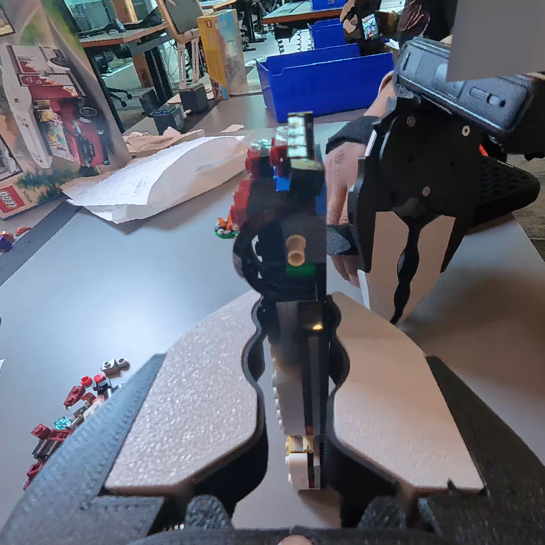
For the point at column 201, row 110 versus the point at column 503, row 433, closer to the camera is the point at column 503, row 433.
Going straight from the point at column 113, row 480 to the point at column 503, row 433 covers 3.1 in.
Along the camera's viewing axis, the point at column 161, row 216 is 19.5 in out.
The Euclidean distance from the point at column 57, row 106 to the point at column 161, row 216 measures 9.4 in.
The distance separating the point at column 201, row 110 and the point at column 409, row 488 is roughly 44.6 in.
Between the point at column 57, row 106 and the point at column 113, row 480, the more distant from the lens is the point at column 57, row 106.
